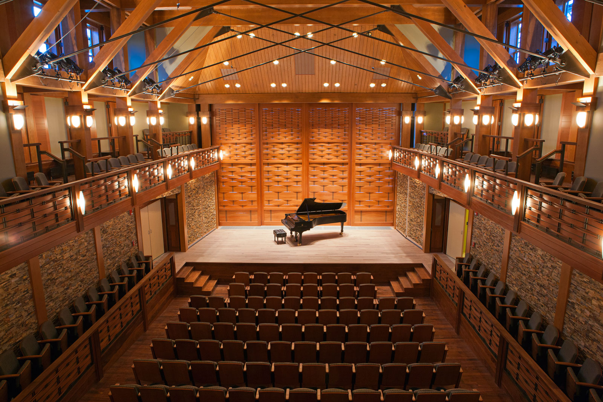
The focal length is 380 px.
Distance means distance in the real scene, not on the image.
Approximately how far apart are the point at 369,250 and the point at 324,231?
9.14 ft

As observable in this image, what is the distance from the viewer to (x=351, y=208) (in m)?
17.3

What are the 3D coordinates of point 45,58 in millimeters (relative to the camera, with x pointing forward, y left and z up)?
(7500, 5025, 2791)

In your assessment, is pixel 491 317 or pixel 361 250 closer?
pixel 491 317

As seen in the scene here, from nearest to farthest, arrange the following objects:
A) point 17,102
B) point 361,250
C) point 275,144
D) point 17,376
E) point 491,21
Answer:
point 17,376 → point 17,102 → point 491,21 → point 361,250 → point 275,144

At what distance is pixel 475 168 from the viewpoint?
920cm

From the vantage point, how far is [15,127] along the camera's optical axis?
23.8ft

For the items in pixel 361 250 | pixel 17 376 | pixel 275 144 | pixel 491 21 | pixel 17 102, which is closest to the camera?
pixel 17 376

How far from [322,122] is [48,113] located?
10292mm

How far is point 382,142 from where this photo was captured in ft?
56.1

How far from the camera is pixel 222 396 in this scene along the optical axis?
6.17 m

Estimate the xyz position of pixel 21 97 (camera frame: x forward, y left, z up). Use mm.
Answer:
(10023, 7327, 2724)

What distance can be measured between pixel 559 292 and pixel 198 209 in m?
12.3

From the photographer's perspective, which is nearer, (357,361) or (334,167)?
(357,361)

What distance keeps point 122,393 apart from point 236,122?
12765 millimetres

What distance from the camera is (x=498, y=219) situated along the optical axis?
8.33m

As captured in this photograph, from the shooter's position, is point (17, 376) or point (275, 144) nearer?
point (17, 376)

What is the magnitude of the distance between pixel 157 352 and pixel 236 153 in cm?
1068

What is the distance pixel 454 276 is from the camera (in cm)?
1032

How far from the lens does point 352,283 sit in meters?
11.3

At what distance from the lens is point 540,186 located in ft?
22.2

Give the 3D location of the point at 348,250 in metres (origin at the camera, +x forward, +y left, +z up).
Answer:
(13.95, -1.72, -1.80)

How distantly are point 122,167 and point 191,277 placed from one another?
161 inches
